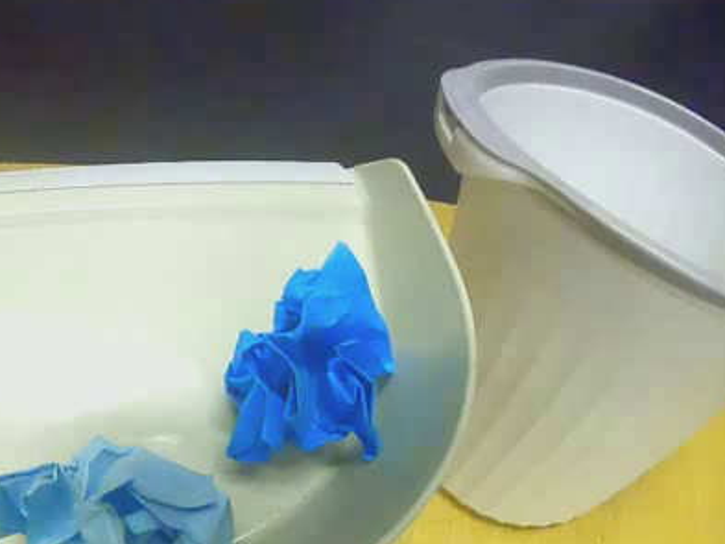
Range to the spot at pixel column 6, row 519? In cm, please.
11.9cm
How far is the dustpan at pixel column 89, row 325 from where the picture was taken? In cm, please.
15.5cm
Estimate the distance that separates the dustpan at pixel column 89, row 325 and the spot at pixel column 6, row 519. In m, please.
0.068m
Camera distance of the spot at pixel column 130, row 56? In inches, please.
19.1in
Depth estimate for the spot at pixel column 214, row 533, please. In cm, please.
13.4cm
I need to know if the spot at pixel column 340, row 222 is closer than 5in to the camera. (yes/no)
no
